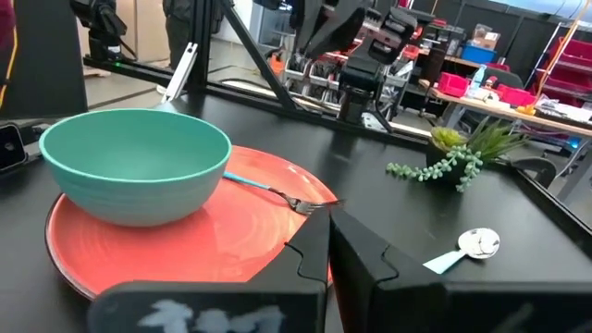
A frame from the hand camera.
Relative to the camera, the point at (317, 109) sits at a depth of 0.694 m.
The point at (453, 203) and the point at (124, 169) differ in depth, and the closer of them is the point at (124, 169).
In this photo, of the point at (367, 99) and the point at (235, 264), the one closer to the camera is the point at (235, 264).
